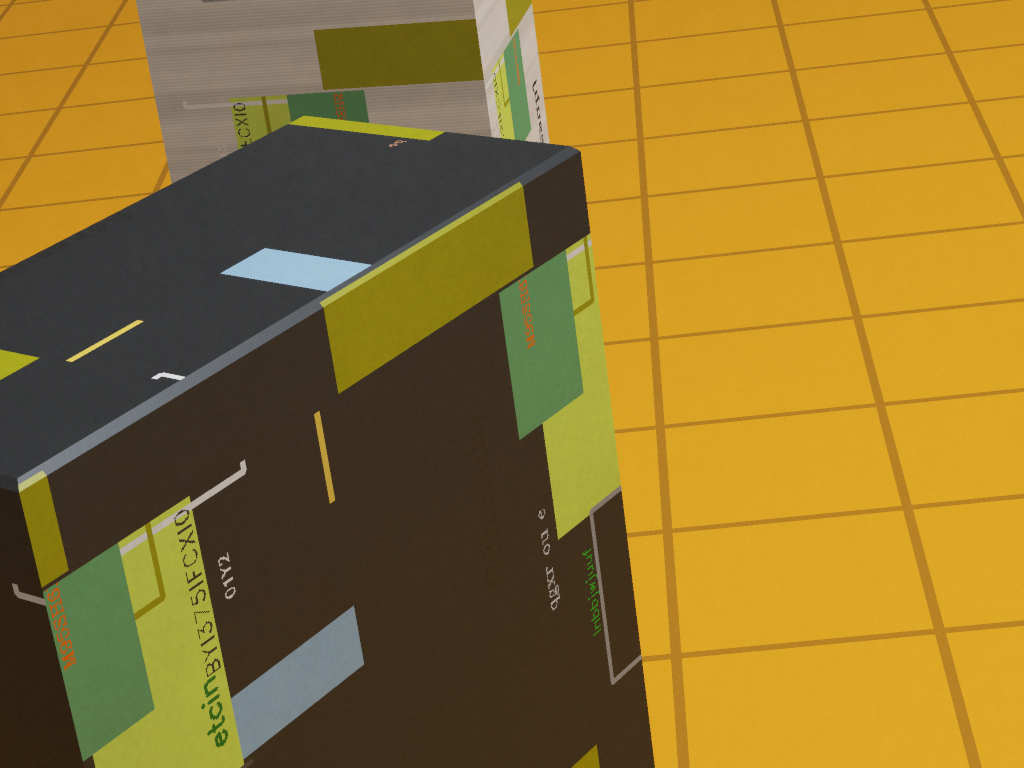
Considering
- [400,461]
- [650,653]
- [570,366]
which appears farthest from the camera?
[650,653]

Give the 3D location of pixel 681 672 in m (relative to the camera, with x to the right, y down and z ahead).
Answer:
(0.034, 0.058, 0.488)

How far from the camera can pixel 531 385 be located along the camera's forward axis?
26.1 centimetres

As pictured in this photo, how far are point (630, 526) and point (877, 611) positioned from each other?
0.07 meters

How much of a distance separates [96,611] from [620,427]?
387mm

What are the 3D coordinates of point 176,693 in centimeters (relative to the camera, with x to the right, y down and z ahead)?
(-3.1, 2.8, 22.2)

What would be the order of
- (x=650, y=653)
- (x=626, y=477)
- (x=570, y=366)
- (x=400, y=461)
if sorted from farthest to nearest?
(x=626, y=477)
(x=650, y=653)
(x=570, y=366)
(x=400, y=461)

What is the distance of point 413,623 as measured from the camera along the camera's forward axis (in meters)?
0.25

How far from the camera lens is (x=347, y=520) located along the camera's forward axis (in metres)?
0.24

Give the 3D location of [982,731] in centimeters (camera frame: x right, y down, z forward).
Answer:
(8.9, 6.5, 45.5)

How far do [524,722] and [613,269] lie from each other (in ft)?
1.39

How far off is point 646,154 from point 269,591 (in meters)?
0.55

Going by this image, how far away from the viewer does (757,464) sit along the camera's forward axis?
0.57 m

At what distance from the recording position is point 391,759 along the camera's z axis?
251 millimetres

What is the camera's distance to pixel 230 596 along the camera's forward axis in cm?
22.6

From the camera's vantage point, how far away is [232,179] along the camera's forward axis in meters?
0.27

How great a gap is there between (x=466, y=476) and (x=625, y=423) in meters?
0.34

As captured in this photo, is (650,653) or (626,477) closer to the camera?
(650,653)

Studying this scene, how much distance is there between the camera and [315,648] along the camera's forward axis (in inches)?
9.35

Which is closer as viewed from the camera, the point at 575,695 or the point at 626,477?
the point at 575,695

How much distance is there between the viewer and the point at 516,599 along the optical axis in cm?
26.5

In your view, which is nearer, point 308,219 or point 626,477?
point 308,219

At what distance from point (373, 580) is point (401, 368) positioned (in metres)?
0.02
